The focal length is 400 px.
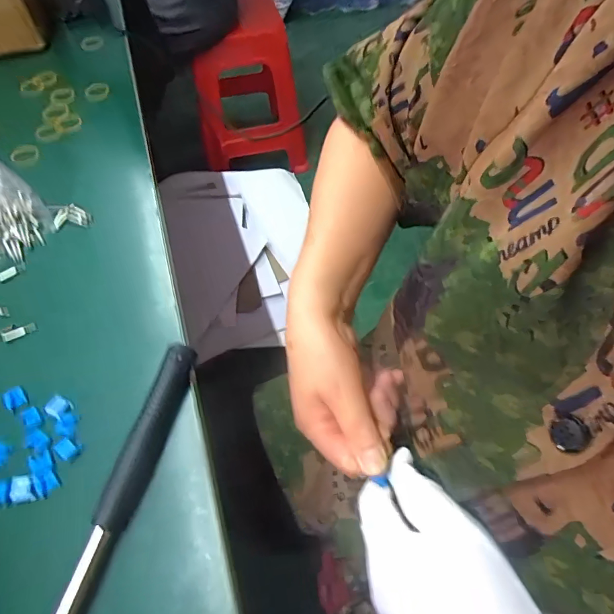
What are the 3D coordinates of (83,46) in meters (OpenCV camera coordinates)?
(-0.337, -0.393, 0.603)

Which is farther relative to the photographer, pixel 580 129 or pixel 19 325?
pixel 19 325

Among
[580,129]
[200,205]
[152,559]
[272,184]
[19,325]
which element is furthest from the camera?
[272,184]

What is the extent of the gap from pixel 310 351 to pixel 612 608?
203 mm

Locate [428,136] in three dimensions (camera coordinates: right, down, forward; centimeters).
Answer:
(8.1, -11.4, 26.8)

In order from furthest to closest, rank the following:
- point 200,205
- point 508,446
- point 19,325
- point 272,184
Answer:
point 272,184 > point 200,205 > point 19,325 > point 508,446

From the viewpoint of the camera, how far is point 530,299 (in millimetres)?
175

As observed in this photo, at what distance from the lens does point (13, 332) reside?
0.34 m

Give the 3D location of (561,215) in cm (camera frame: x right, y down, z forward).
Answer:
(10.8, -3.9, 17.0)

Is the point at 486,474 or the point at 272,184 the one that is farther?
the point at 272,184

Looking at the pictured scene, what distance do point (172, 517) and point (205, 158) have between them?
1.45 meters

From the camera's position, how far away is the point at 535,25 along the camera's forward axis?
181 mm

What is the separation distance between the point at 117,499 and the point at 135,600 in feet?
0.20

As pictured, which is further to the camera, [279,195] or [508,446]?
[279,195]

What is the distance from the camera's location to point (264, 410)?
0.46m

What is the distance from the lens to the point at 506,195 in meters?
0.20

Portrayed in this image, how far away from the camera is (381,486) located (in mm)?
261

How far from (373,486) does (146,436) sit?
0.16m

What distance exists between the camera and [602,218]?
5.93 inches

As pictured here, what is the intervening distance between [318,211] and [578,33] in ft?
0.71

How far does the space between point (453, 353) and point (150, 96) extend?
1304 mm

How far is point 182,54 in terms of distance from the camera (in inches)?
45.16

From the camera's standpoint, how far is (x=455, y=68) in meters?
0.23
